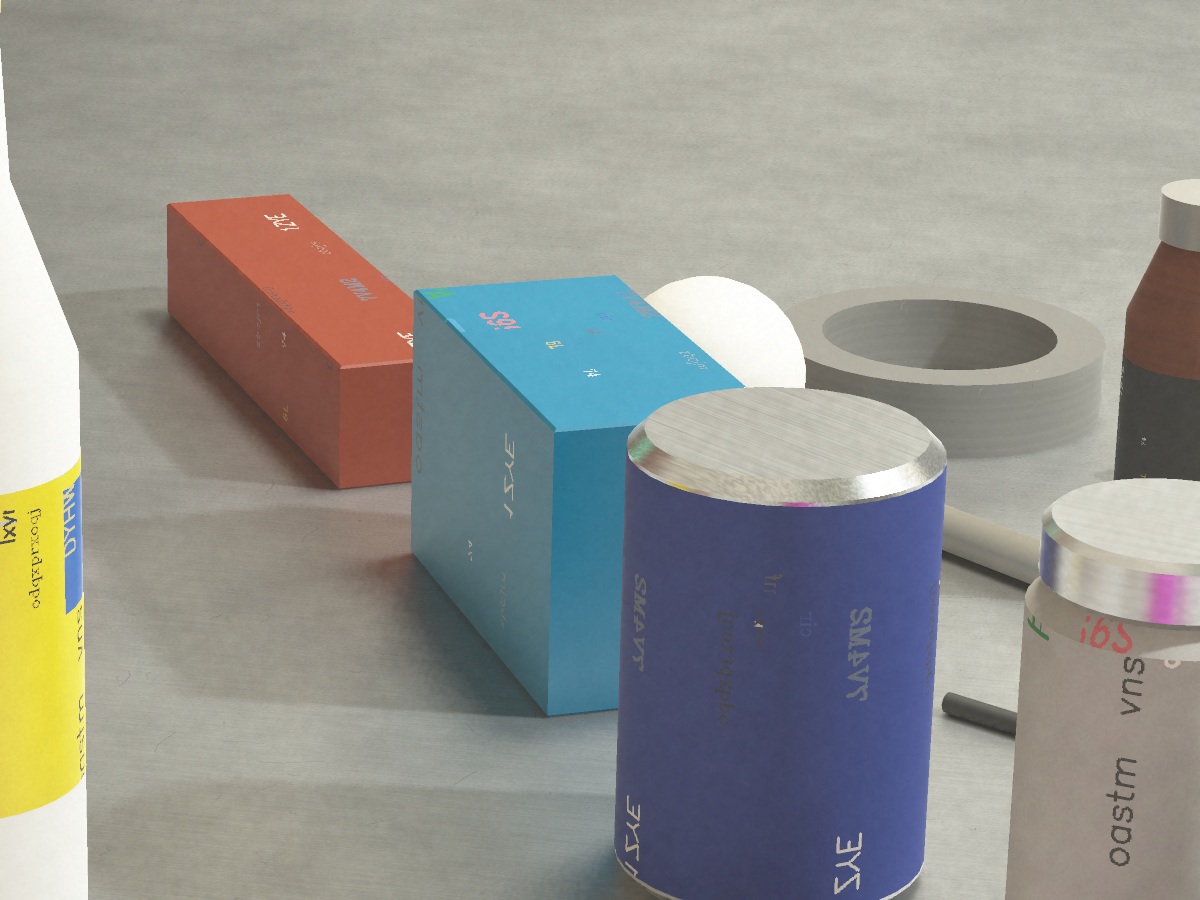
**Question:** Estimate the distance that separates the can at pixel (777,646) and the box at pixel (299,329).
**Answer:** 35.9 centimetres.

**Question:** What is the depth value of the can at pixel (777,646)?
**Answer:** 89.3 centimetres.

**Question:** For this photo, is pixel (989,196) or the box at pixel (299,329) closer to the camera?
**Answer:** The box at pixel (299,329).

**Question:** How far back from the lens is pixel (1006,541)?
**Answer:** 113.5 centimetres.

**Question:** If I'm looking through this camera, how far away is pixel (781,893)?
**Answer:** 91.3 centimetres.

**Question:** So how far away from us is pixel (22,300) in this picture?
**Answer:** 84.5 centimetres.

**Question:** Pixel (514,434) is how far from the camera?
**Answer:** 104.0 centimetres.

